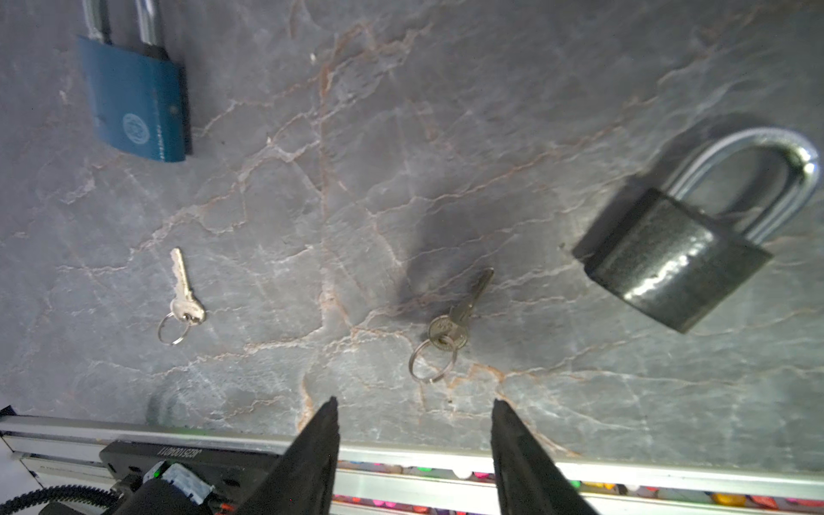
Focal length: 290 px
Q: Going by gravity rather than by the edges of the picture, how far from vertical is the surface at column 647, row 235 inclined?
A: 77 deg.
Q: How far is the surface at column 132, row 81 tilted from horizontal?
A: 6 deg.
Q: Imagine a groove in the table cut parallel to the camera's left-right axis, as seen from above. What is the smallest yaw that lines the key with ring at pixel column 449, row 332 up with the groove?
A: 69 deg.
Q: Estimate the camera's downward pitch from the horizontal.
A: 62 deg.
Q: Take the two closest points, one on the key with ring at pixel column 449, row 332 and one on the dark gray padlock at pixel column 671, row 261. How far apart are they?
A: 3 centimetres.
